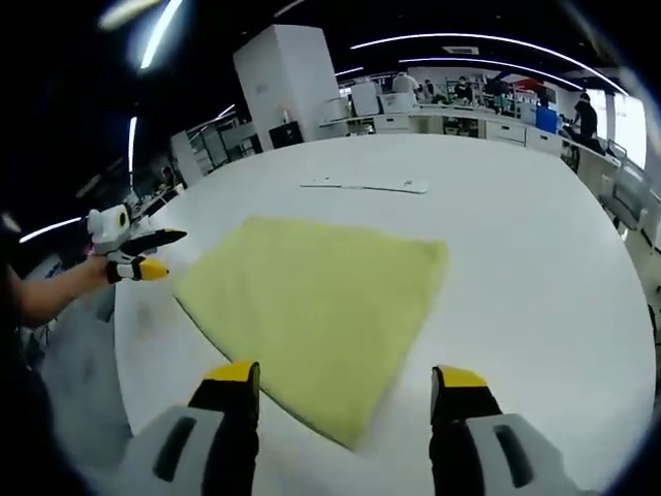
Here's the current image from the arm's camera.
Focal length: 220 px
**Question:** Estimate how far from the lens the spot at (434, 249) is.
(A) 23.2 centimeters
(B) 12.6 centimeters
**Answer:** (A)

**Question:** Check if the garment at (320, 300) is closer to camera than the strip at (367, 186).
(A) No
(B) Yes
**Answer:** (B)

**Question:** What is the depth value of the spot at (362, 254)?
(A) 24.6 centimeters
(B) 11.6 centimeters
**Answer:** (A)

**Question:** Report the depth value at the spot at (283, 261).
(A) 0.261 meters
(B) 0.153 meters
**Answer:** (A)

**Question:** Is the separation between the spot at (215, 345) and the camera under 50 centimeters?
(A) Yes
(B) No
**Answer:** (A)

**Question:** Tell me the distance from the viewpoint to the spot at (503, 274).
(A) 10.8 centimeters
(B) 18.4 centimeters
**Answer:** (B)

